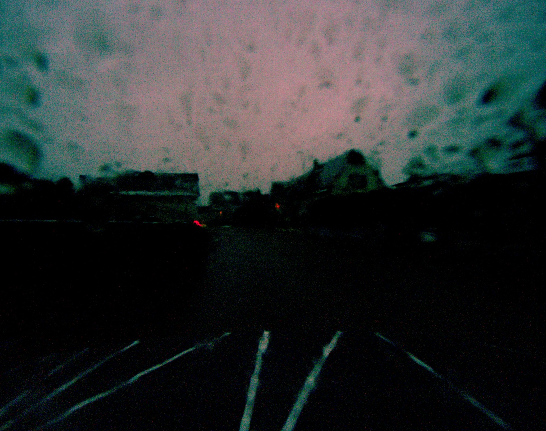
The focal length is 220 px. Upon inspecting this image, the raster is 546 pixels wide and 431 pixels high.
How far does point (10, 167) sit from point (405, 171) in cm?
3260

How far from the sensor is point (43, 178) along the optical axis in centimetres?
1946

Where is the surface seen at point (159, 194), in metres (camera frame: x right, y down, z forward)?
(-16.20, -2.99, 30.22)

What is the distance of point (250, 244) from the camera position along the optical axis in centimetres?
1559

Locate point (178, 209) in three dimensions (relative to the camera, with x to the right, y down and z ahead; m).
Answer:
(-14.20, -0.82, 31.77)

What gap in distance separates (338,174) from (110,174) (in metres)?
32.5

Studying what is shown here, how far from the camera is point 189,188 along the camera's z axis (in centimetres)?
3267

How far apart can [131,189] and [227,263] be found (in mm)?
27922

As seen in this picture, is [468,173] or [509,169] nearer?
[509,169]

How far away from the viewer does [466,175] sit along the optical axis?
36.9 m

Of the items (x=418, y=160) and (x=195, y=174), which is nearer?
(x=418, y=160)

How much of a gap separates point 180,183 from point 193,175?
3687mm

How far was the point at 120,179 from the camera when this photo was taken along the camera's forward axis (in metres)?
31.2

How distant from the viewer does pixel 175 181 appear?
33.6 meters

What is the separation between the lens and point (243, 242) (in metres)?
17.7

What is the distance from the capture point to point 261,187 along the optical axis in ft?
161

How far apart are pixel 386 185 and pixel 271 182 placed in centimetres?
4381

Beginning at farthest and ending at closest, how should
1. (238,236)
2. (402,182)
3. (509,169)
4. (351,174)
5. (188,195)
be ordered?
(402,182) > (188,195) > (238,236) > (351,174) > (509,169)

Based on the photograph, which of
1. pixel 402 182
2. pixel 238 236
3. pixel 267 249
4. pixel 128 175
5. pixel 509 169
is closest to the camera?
pixel 509 169

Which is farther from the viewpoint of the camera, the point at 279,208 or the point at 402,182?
the point at 402,182

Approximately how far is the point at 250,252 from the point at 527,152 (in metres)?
11.7

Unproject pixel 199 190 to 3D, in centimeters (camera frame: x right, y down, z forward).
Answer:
(-1150, -386, 3308)

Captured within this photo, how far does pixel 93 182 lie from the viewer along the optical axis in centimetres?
4152
